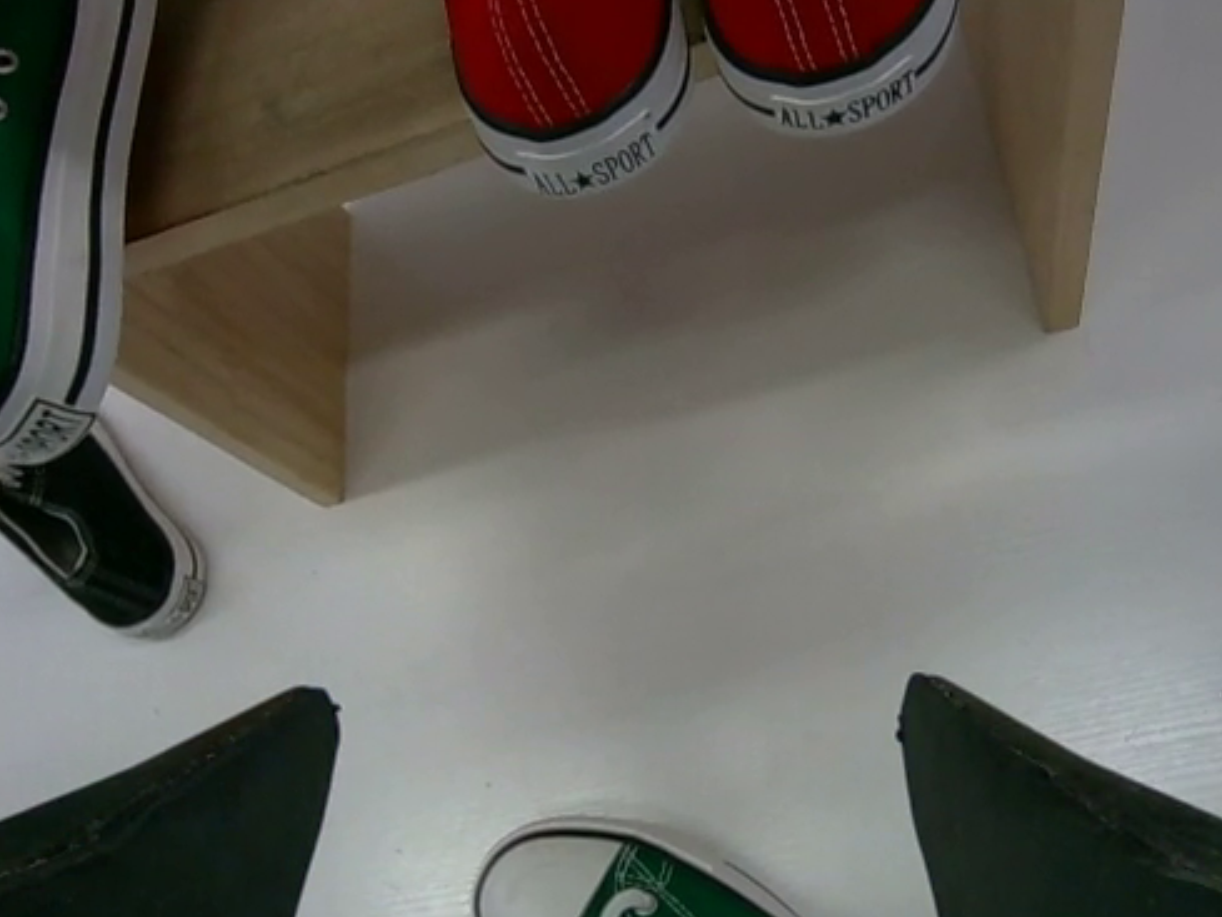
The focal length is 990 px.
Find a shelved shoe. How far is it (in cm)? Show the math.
Location: (825, 53)
Endpoints: (715, 53), (945, 53)
Size in pixels = 945 - 715 = 230 px
Actual size ~ 5.8 cm
Distance from the camera = focal length * actual size / size in pixels = 990 * 5.8 / 230 = 25.0 cm
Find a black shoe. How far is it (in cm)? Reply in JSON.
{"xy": [86, 523], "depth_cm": 52.2}
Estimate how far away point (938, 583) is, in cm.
42.7
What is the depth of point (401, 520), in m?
0.529
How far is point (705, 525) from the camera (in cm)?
47.0
